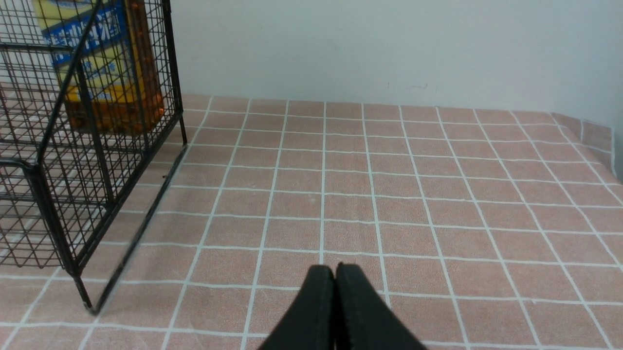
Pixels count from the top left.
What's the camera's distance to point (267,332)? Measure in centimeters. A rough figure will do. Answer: 35 centimeters.
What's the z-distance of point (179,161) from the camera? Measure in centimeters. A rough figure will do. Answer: 54 centimeters.
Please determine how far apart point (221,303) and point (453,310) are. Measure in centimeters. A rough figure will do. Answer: 19 centimeters.
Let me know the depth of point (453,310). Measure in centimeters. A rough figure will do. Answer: 37 centimeters.
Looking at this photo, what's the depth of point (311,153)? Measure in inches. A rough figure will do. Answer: 23 inches.
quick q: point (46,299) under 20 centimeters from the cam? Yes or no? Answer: No.
